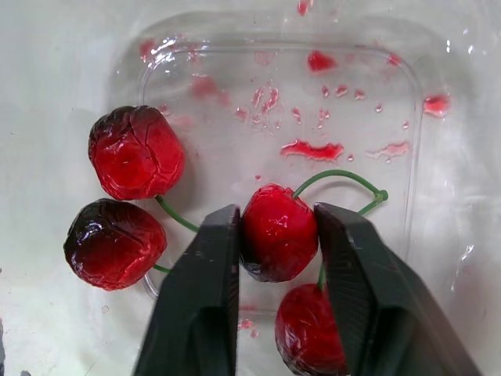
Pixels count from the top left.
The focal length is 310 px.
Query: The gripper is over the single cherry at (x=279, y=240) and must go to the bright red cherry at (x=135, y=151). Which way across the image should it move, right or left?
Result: Left.
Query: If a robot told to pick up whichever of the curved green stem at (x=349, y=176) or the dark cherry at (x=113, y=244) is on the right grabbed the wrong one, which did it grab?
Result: The dark cherry.
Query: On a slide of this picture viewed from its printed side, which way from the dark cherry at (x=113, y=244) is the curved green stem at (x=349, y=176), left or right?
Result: Right.
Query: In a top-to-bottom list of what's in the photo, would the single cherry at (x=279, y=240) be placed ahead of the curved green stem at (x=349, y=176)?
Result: No.
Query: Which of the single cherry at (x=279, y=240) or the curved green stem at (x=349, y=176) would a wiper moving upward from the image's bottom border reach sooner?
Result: The single cherry.
